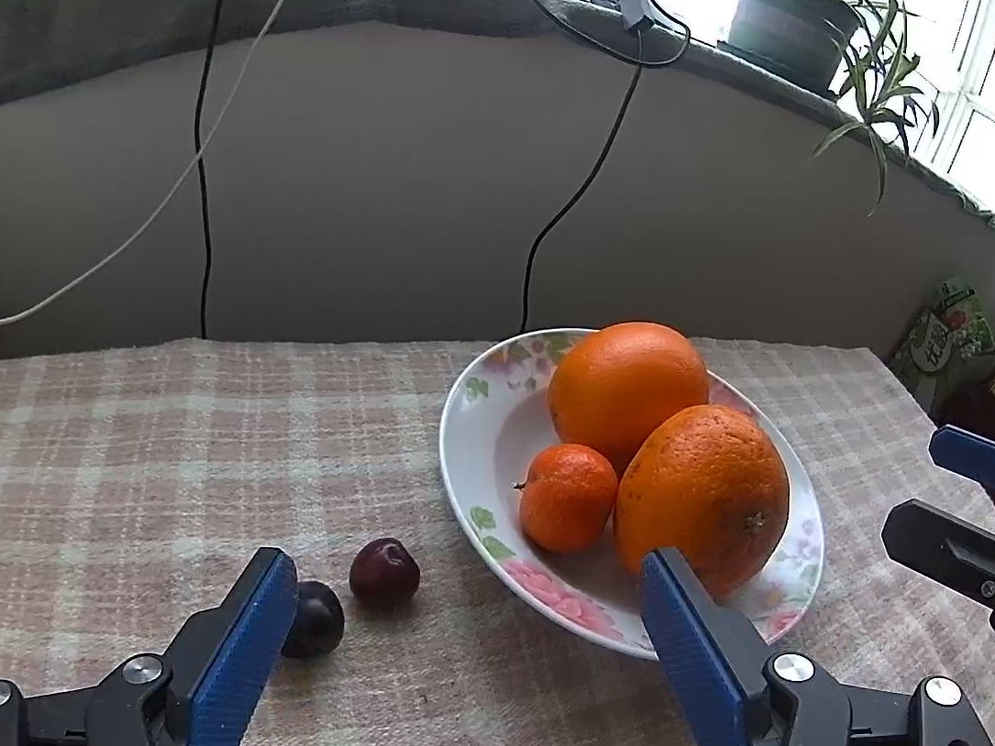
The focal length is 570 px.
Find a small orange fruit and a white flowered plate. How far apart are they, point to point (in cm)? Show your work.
Small orange fruit: at (568, 494), depth ≈ 19.5 cm
White flowered plate: at (496, 420), depth ≈ 24.2 cm
Gap across the image ≈ 3.4 cm
Depth gap = 24.2 - 19.5 = 4.7 cm
Straight-line distance = sqrt(gap across the image^2 + depth gap^2) = sqrt(3.4^2 + 4.7^2) = 5.8 cm
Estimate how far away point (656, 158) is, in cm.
40.1
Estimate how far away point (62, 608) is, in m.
0.16
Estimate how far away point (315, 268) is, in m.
0.39
